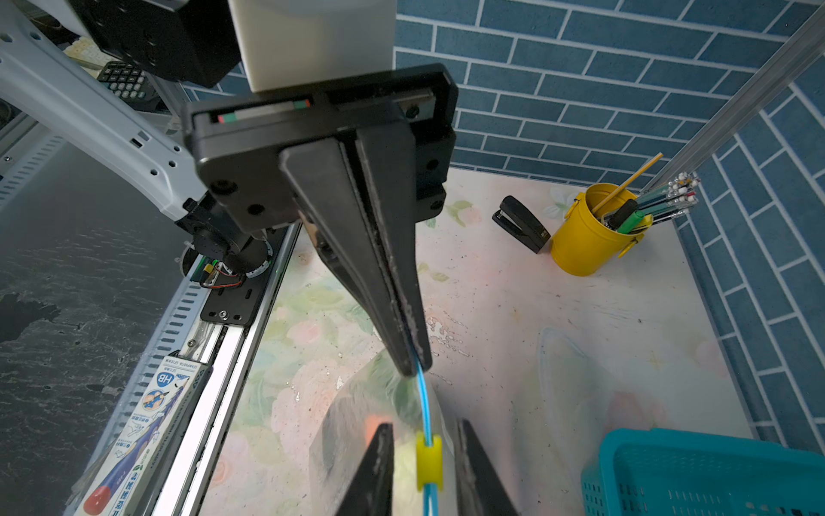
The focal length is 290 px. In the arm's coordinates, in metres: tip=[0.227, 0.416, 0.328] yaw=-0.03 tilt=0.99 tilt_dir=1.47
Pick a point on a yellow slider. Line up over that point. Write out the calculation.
Yellow slider: at (430, 460)
Spot straight below the gripper: (389, 444)
Error right in the image ≈ 0.003 m
Error up in the image ≈ -0.007 m
Image right, in the arm's axes = (cos(yaw), sin(yaw)) = (cos(-0.03), sin(-0.03)) = (1.000, -0.030)
Image up, in the arm's axes = (-sin(yaw), cos(yaw)) = (0.030, 1.000)
Move = error right × image right + error up × image up = 0.003 × (1.000, -0.030) + (-0.007) × (0.030, 1.000) = (0.003, -0.007) m
Target = tip + move = (0.227, 0.416) + (0.003, -0.007) = (0.230, 0.409) m
Length of the move = √(0.003² + (-0.007)²) = 0.008 m
Lined up to begin with (within 0.02 m)? 0.008 < 0.02, so yes
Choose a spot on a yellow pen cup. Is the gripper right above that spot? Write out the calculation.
Yellow pen cup: at (585, 232)
Spot straight below the gripper: (389, 444)
Error right in the image ≈ 0.280 m
Error up in the image ≈ 0.259 m
Image right, in the arm's axes = (cos(yaw), sin(yaw)) = (cos(-0.03), sin(-0.03)) = (1.000, -0.030)
Image up, in the arm's axes = (-sin(yaw), cos(yaw)) = (0.030, 1.000)
Move = error right × image right + error up × image up = 0.280 × (1.000, -0.030) + 0.259 × (0.030, 1.000) = (0.288, 0.251) m
Target = tip + move = (0.227, 0.416) + (0.288, 0.251) = (0.515, 0.667) m
Length of the move = √(0.288² + 0.251²) = 0.382 m
Lined up (within 0.02 m)? 0.382 ≥ 0.02, so no
